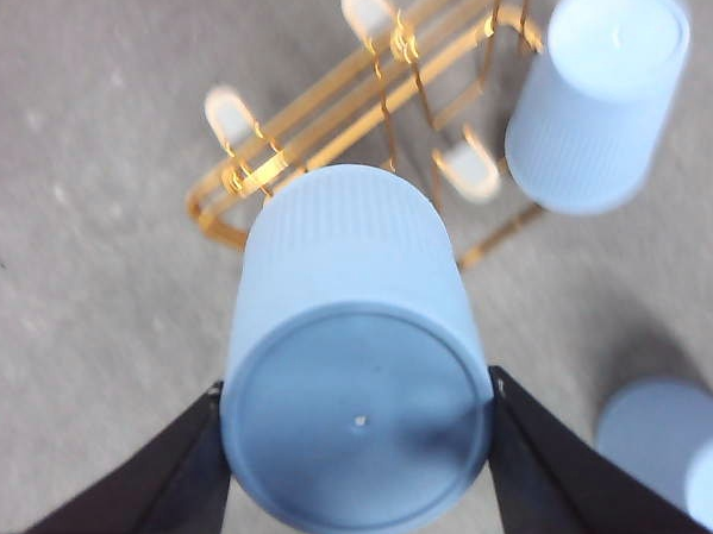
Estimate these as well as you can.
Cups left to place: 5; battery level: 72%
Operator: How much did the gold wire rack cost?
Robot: Can't tell from the photo.
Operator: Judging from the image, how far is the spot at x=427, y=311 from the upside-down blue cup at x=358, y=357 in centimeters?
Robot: 1.6 cm
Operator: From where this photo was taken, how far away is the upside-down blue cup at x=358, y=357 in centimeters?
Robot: 10.4 cm
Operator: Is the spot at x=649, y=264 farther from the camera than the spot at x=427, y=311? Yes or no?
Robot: Yes
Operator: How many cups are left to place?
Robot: 5 cups.
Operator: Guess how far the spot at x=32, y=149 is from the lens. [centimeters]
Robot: 46.5 cm
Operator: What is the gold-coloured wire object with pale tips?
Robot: A wire rack or holder.
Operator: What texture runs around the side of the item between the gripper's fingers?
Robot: It has fine ridges running along its side.
